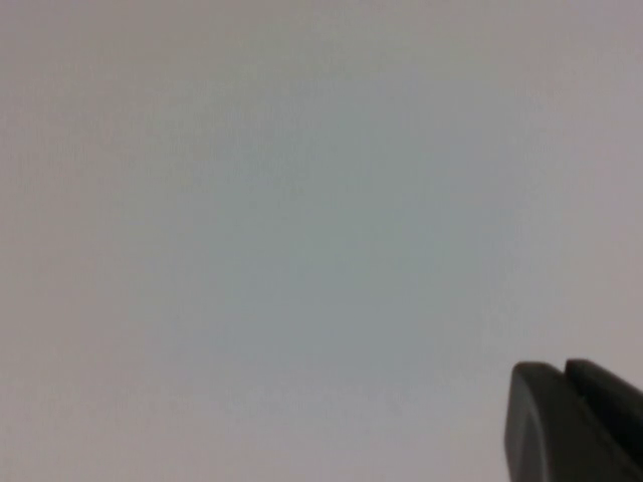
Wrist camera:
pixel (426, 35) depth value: 0.357m
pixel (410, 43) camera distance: 0.357m
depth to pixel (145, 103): 0.357m
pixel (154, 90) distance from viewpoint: 0.356m
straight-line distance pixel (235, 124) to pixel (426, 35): 0.123m
